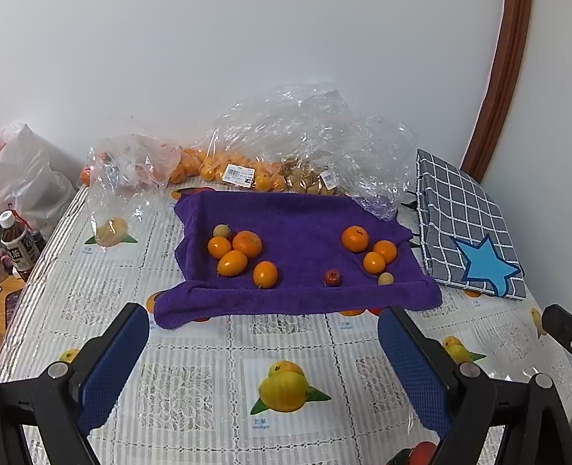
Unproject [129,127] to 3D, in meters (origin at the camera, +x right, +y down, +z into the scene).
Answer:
(-0.340, -0.230, 0.568)

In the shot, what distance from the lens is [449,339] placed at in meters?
0.371

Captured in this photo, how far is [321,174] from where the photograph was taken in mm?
569

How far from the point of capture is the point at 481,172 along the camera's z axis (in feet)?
2.360

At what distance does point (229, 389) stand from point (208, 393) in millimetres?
23

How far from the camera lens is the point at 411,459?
23.7cm

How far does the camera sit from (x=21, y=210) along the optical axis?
1.442 feet

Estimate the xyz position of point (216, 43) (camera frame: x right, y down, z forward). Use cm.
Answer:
(-12.9, -36.8, 49.3)

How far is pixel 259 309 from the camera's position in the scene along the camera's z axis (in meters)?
0.361

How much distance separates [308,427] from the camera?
0.264 meters

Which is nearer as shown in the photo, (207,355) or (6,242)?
(207,355)

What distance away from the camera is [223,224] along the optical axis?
438 millimetres

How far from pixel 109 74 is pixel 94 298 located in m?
0.458

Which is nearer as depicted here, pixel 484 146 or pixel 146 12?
pixel 146 12

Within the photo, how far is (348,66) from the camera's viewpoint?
564mm

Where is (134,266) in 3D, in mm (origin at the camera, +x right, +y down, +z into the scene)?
(-211, 49, 383)

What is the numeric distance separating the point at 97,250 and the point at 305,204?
353mm

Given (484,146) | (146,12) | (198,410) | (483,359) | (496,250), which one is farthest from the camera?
(484,146)

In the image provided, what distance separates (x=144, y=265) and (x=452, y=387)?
1.331ft

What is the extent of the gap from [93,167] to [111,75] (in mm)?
218

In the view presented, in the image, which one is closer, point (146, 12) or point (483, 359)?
point (483, 359)

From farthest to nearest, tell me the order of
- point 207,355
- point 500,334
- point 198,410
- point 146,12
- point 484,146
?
point 484,146 → point 146,12 → point 500,334 → point 207,355 → point 198,410

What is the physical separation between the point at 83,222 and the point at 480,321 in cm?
67.6
